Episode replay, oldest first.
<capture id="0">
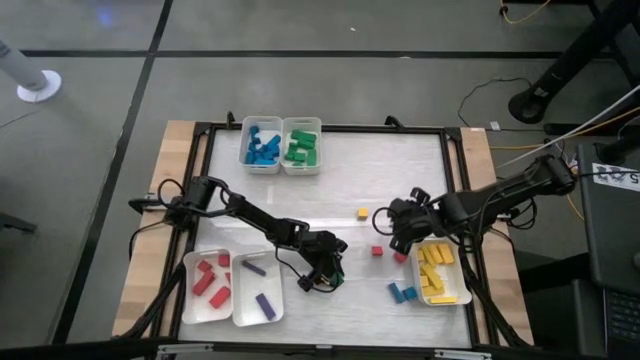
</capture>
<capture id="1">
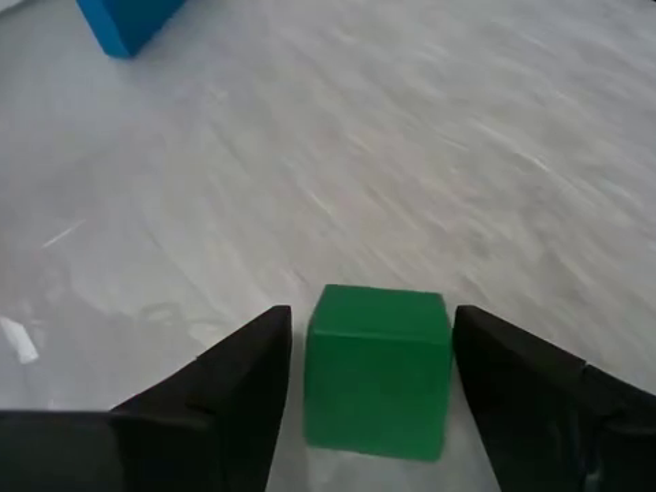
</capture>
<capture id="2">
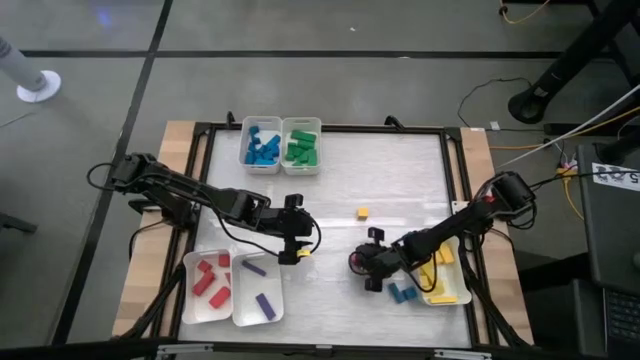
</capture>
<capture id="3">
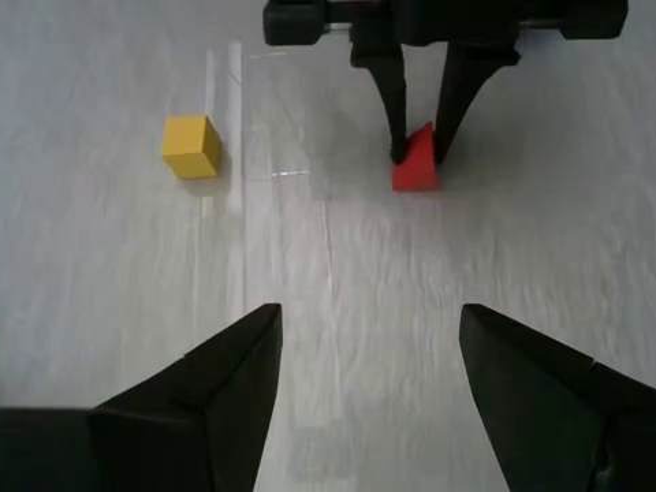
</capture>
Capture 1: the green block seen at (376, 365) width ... 3.0 cm.
